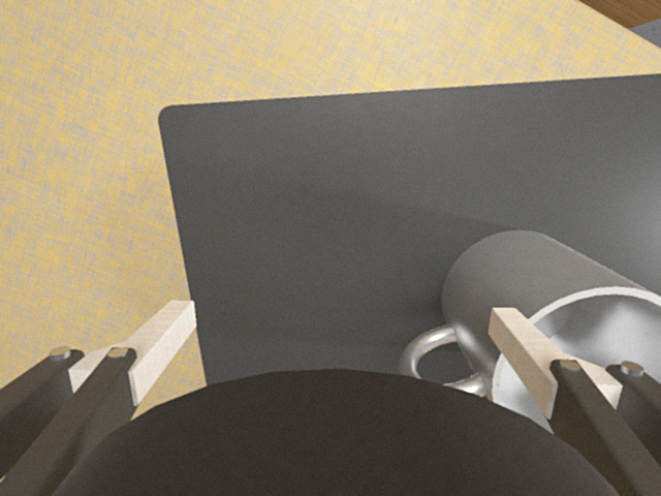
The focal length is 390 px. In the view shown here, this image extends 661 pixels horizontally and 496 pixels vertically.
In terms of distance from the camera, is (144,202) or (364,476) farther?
(144,202)

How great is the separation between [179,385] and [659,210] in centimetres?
31.7

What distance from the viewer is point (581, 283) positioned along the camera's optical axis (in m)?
0.158

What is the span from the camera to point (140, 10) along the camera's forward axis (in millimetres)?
200

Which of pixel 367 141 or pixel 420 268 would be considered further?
pixel 420 268

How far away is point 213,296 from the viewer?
0.247 meters

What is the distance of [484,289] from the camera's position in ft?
0.638

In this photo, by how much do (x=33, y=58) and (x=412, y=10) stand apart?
0.198 metres

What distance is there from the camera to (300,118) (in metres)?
0.214

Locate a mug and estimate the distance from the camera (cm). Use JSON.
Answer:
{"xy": [535, 291], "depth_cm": 16.6}

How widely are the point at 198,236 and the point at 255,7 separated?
127mm

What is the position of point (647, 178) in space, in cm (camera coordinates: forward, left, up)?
(22.2, -17.8, 3.9)

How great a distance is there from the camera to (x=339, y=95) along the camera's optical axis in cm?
21.1

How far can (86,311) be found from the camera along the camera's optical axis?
0.827ft

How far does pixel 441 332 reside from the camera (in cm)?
22.8

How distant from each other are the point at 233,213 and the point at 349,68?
0.335ft

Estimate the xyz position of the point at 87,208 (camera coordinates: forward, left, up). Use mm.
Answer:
(231, 143, 23)
